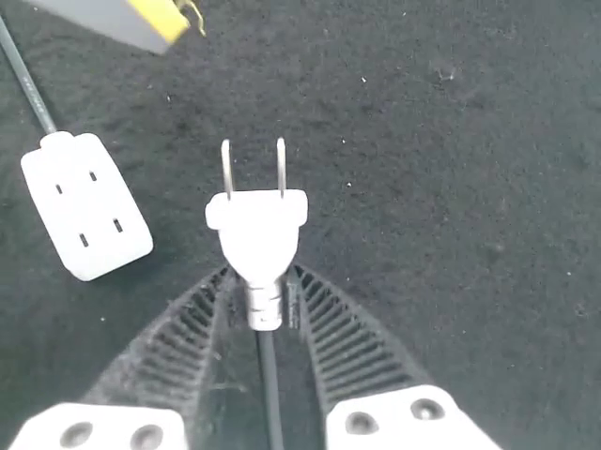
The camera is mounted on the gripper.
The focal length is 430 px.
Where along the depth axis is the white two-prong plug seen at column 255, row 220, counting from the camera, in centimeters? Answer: Approx. 10.9 centimeters.
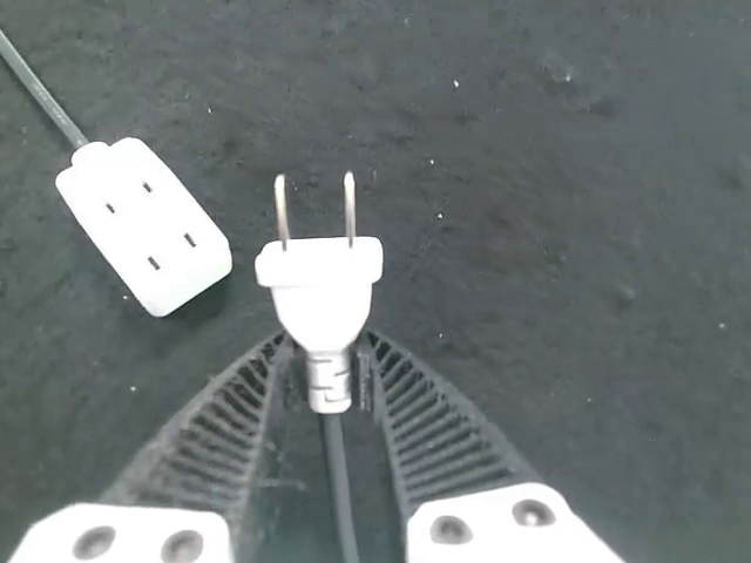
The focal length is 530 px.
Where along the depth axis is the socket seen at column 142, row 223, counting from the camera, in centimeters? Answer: Approx. 15.2 centimeters.
